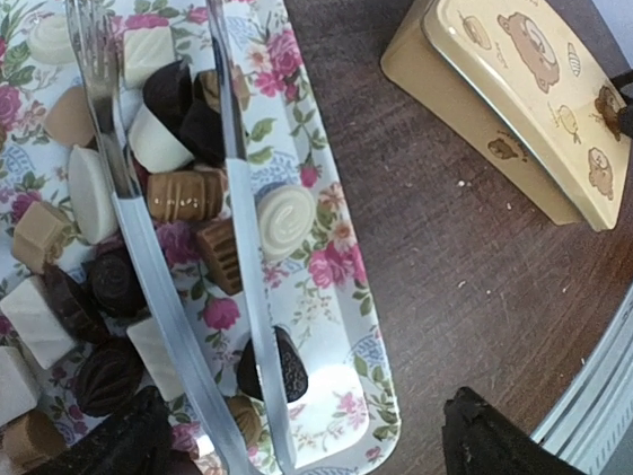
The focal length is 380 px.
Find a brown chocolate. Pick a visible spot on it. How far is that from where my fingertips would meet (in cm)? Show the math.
Where the fingertips would meet: pixel (306, 412), depth ≈ 9.3 cm
Brown chocolate: pixel (188, 195), depth ≈ 14.5 cm
Ahead = object depth - fingertip depth = 14.5 - 9.3 = 5.2 cm
Right of the fingertips ≈ -4.6 cm
Down from the fingertips ≈ -6.1 cm
Total distance = √(ahead² + right² + down²) = √(5.2² + (-4.6)² + (-6.1)²) = 9.2 cm
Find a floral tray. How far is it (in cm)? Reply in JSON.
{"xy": [344, 423], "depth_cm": 16.6}
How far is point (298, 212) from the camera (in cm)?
16.5
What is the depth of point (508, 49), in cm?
17.5
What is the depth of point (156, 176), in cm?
14.3
